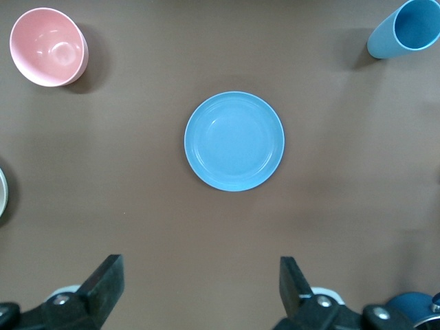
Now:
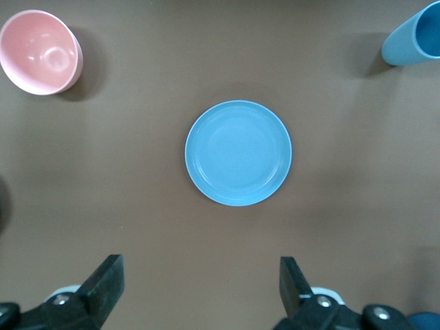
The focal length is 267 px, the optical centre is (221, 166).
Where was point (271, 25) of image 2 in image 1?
[265, 22]
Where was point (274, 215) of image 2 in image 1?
[269, 200]
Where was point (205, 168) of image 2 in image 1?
[203, 156]
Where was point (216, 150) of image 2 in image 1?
[213, 138]
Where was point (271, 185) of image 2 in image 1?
[265, 171]
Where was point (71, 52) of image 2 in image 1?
[78, 47]
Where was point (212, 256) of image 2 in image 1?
[210, 240]
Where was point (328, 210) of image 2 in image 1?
[320, 195]
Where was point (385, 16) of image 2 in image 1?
[370, 12]
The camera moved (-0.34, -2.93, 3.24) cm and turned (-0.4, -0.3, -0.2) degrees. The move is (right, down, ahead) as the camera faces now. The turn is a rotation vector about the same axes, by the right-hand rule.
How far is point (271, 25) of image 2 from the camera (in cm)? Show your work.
In image 1: (265, 22)
Lens distortion: small
With the camera's turn undone = (265, 22) rotated by (0.4, 0.3, 0.2) degrees = (267, 20)
Shift in y = 20 − 25 = -5 px, too small to triangulate
Estimated depth ≈ 48.2 cm
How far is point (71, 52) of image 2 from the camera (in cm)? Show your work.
In image 1: (78, 47)
Lens distortion: small
With the camera's turn undone = (78, 47) rotated by (0.4, 0.3, 0.2) degrees = (80, 45)
Shift in x = 80 − 71 = 9 px, too small to triangulate
Estimated depth ≈ 47.8 cm
